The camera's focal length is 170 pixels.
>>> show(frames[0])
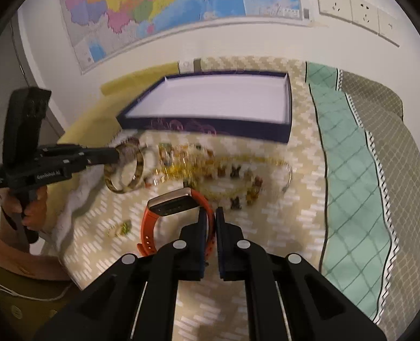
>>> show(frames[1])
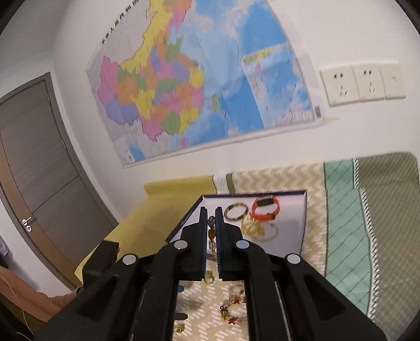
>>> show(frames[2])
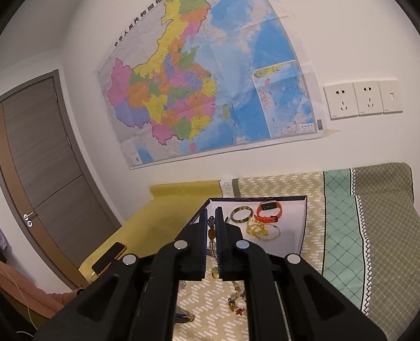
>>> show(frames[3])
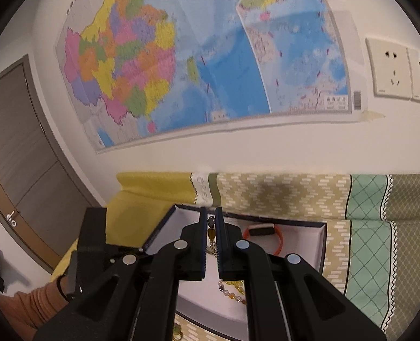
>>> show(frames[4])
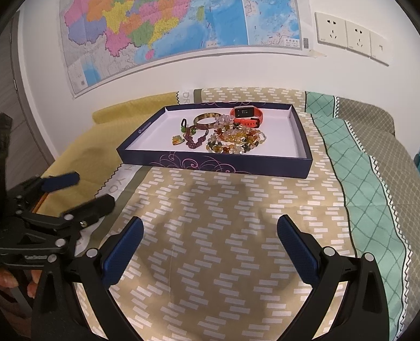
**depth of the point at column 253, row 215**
approximately 163 mm

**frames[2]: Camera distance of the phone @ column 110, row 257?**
approximately 417 mm

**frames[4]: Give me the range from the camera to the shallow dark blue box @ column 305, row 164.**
approximately 173 mm

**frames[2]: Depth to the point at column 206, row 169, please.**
approximately 610 mm

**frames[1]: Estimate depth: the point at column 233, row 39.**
approximately 310 mm

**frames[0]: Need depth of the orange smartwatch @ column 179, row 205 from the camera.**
approximately 131 mm

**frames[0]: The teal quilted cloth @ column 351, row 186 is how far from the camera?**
approximately 132 mm

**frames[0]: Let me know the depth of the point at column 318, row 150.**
approximately 170 mm

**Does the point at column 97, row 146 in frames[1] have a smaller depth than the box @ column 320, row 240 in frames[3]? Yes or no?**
no

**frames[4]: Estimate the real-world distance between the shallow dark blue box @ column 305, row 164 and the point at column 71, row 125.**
approximately 1084 mm

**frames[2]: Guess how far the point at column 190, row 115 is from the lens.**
approximately 529 mm

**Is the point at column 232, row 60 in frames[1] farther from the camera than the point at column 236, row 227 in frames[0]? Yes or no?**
yes

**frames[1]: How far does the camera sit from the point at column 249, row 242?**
approximately 79 mm

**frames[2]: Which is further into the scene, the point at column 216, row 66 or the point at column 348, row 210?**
the point at column 216, row 66

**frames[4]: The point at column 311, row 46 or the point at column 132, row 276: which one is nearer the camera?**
the point at column 132, row 276

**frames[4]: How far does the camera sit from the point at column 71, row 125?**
approximately 684 mm

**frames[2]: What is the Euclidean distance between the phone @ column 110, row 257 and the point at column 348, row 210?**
approximately 688 mm

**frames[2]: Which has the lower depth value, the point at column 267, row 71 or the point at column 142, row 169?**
the point at column 267, row 71

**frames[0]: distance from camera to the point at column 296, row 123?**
approximately 210 mm

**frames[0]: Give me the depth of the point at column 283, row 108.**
approximately 235 mm

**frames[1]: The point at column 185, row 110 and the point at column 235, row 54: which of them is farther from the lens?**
the point at column 185, row 110

